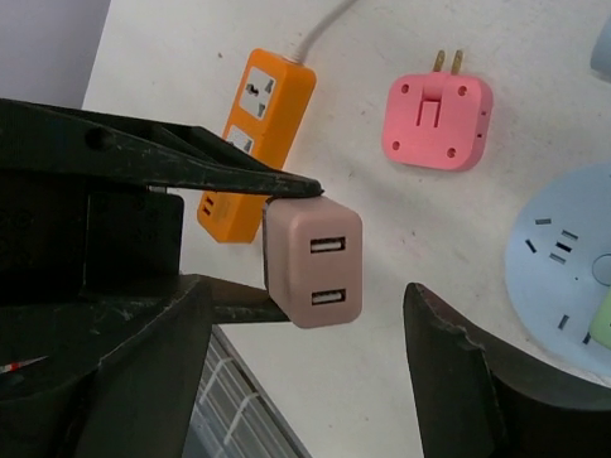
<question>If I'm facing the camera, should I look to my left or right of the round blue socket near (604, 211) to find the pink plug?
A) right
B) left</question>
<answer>A) right</answer>
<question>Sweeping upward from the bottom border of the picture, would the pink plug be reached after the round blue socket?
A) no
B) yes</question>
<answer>B) yes</answer>
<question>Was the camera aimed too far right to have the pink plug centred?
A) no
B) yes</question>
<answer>A) no</answer>
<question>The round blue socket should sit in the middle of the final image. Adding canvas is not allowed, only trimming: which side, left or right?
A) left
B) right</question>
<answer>A) left</answer>
